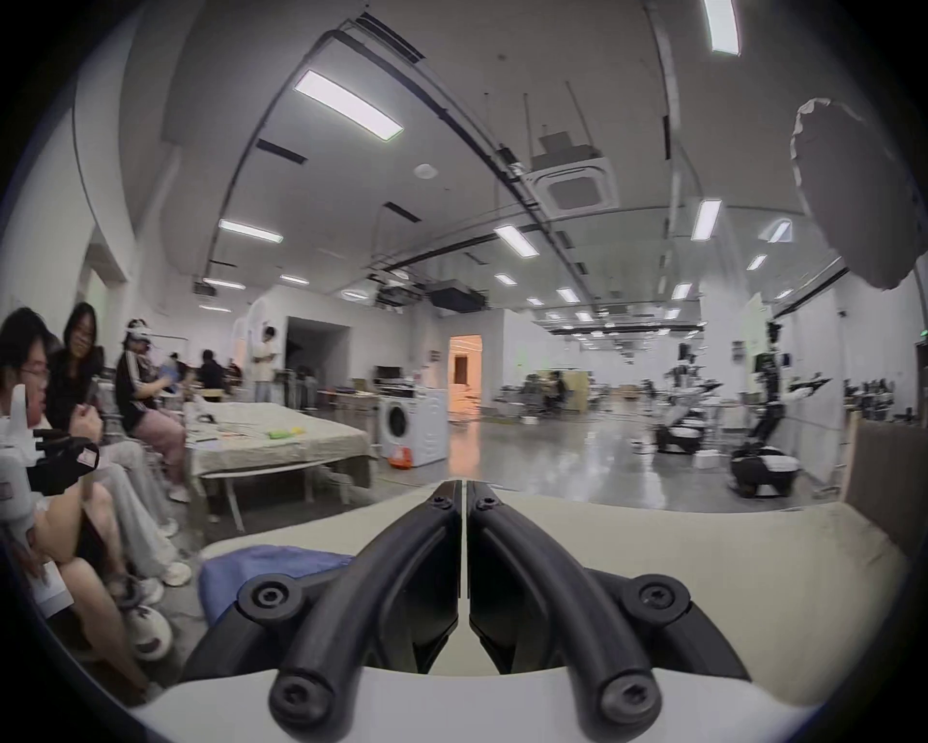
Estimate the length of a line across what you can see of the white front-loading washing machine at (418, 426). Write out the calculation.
Real size: about 79.7 cm
Endpoints: (379, 428), (448, 426)
Size in the image = sqrt((448 - 379)^2 + (428 - 426)^2) = 69 px
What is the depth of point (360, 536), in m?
0.69
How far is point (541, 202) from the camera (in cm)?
307.5
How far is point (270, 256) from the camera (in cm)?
744.7
